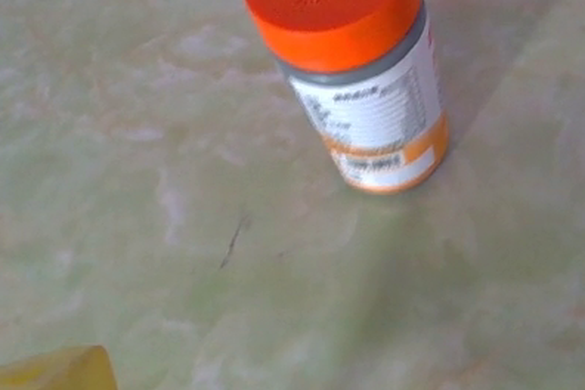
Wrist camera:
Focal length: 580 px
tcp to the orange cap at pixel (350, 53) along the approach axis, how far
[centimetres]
8.9
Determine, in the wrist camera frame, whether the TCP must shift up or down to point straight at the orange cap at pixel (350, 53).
up
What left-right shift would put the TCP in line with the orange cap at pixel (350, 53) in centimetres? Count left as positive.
0.5
